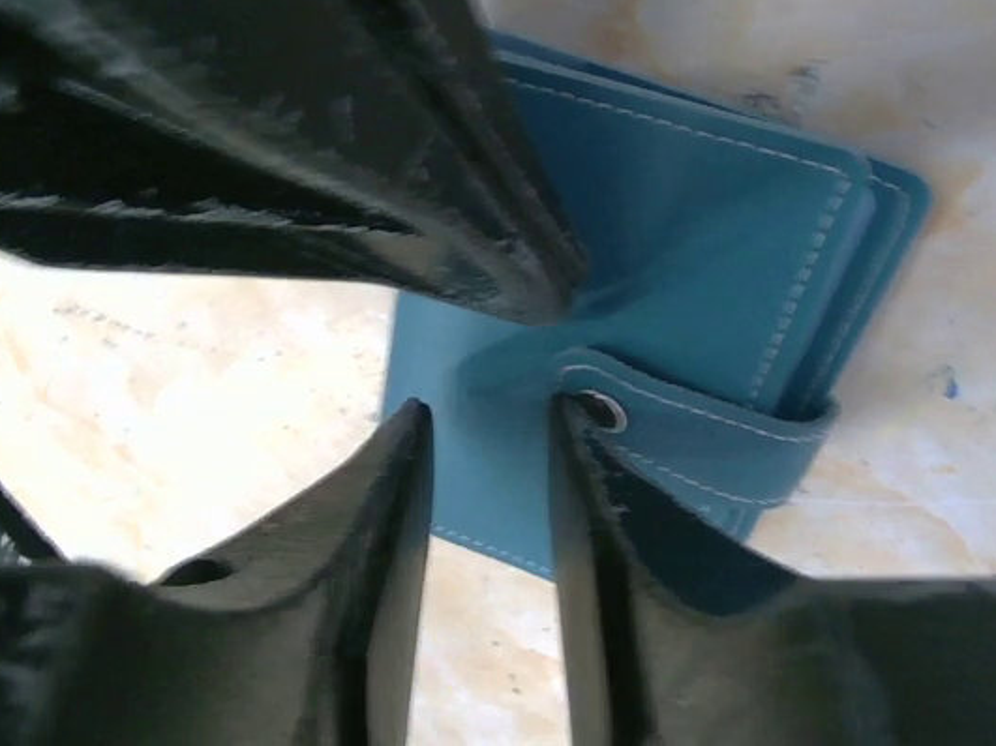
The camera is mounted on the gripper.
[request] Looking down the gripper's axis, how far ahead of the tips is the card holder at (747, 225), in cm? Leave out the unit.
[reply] 0.6
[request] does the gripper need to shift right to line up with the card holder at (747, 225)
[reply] yes
